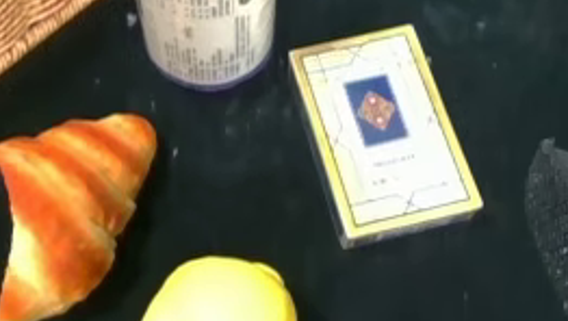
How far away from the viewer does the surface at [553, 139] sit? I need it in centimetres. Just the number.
34.8

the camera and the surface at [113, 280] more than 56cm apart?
nope

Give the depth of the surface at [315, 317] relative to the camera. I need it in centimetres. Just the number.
30.4

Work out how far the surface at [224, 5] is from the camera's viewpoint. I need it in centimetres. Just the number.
28.9

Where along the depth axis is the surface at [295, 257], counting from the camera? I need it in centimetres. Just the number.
31.6

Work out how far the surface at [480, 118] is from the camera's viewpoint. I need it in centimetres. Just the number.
35.1

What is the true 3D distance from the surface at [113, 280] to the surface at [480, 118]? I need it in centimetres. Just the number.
19.1

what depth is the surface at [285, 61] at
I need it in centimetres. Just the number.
35.9

